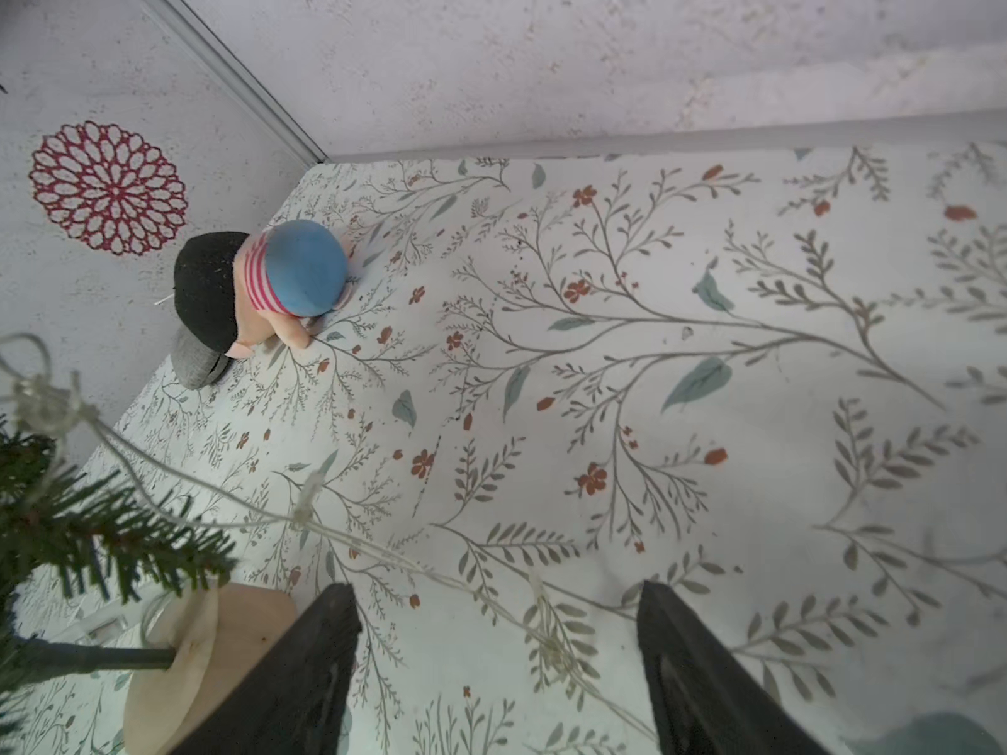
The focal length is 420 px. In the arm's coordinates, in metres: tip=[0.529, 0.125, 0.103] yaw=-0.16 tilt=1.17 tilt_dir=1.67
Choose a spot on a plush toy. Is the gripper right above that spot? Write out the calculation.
Plush toy: at (257, 281)
Spot straight below the gripper: (621, 647)
Offset right in the picture ~ -0.270 m
Offset up in the picture ~ 0.271 m
Picture right, in the arm's axes = (cos(yaw), sin(yaw)) = (cos(-0.16), sin(-0.16)) = (0.987, -0.159)
Picture up, in the arm's axes = (-sin(yaw), cos(yaw)) = (0.159, 0.987)
Move = offset right * picture right + offset up * picture up = -0.270 * (0.987, -0.159) + 0.271 * (0.159, 0.987) = (-0.223, 0.310) m
Goal = tip + move = (0.529, 0.125) + (-0.223, 0.310) = (0.306, 0.435) m
Distance to move = sqrt((-0.223)**2 + 0.310**2) = 0.382 m
Lined up (within 0.02 m)? 0.382 >= 0.02, so no
